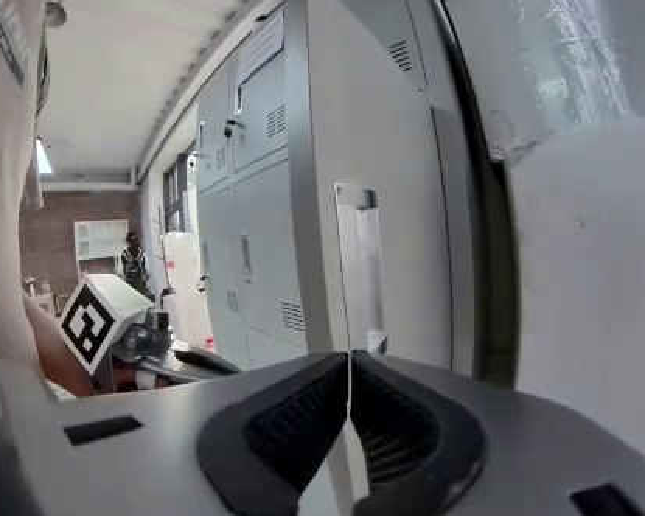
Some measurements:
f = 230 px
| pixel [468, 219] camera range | 0.26 m. |
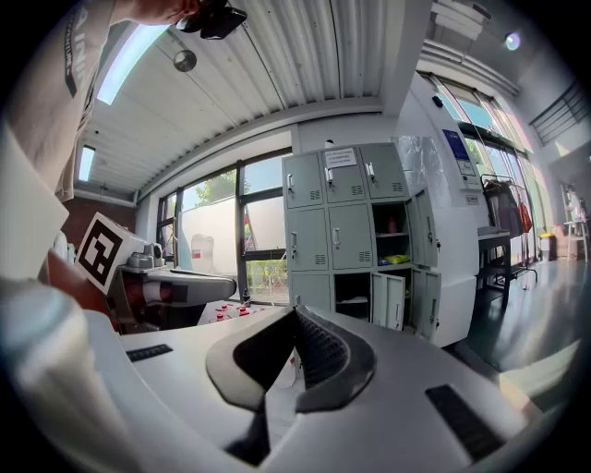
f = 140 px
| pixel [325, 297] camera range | 0.89 m. |
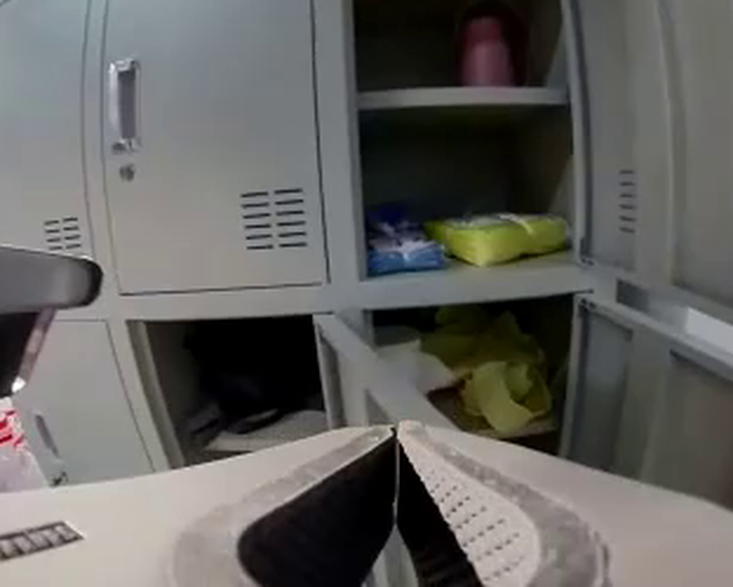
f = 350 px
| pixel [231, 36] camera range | 0.31 m. |
